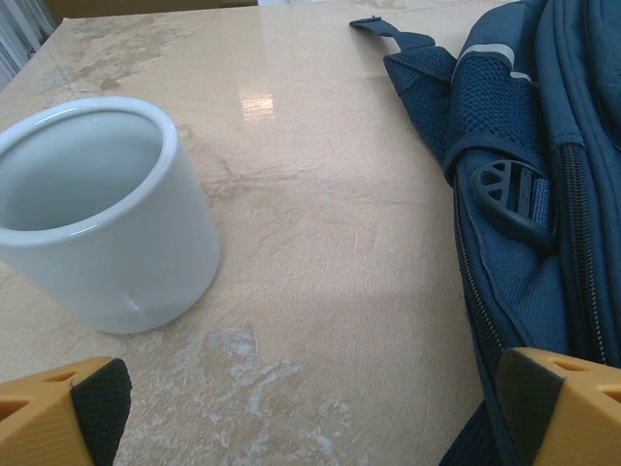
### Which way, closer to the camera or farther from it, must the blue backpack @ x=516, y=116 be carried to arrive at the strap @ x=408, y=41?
Farther.

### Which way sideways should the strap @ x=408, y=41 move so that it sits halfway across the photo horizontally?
Left.

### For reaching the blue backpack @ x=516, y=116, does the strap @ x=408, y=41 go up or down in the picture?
Down.

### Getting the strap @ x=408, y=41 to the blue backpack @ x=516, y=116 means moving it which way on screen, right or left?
Right.

